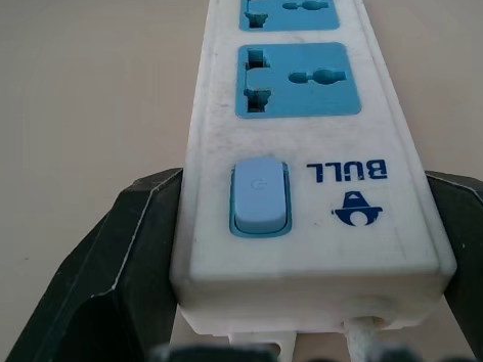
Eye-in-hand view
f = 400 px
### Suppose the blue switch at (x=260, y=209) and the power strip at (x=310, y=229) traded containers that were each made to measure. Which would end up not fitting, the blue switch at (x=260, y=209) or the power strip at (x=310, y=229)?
the power strip

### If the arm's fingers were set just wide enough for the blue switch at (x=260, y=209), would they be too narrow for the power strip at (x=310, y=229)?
yes

